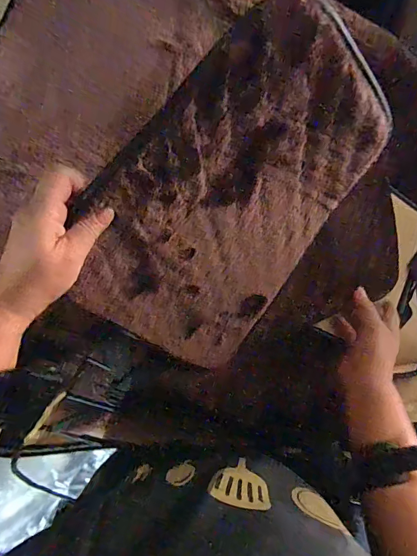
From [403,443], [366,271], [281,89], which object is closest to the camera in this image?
[281,89]

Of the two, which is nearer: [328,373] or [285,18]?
[285,18]

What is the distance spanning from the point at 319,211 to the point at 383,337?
15.2 centimetres

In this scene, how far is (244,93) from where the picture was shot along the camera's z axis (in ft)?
1.001

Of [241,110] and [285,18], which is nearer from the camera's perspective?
[285,18]

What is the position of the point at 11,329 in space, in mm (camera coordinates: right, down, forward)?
(-150, 40, 313)

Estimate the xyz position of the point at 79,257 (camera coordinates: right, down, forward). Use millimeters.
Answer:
(-103, -17, 327)

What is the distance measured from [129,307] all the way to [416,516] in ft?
1.054

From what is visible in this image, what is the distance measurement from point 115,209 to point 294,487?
0.286 metres

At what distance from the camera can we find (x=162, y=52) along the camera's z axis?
0.429 metres

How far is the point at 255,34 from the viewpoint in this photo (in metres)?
0.282

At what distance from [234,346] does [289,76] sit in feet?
0.873

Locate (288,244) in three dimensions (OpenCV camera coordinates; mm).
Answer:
(84, -35, 398)

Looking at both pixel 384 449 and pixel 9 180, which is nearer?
pixel 384 449

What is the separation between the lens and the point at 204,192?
0.353 meters

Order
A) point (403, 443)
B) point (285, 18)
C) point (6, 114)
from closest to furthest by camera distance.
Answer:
1. point (285, 18)
2. point (403, 443)
3. point (6, 114)

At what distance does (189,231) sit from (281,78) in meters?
0.149

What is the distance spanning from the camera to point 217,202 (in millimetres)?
361

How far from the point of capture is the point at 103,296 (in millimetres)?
377

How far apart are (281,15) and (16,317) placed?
0.970 feet

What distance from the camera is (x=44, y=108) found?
0.413 meters

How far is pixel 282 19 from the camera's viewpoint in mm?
277

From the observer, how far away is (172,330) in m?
0.412
